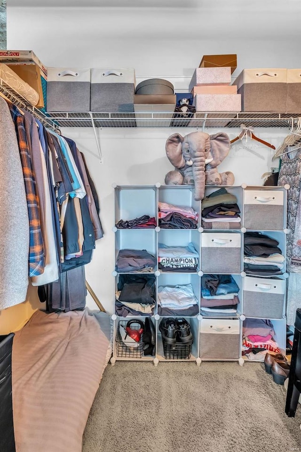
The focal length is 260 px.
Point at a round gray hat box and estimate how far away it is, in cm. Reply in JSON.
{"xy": [154, 87], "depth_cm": 172.8}
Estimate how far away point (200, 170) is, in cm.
166.6
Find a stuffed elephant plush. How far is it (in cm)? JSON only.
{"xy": [198, 160], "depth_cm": 166.8}
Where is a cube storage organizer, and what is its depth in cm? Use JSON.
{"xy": [209, 261], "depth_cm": 176.3}
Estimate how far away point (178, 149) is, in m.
1.764
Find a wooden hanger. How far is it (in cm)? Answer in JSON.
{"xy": [251, 136], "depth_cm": 195.5}
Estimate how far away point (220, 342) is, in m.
1.780
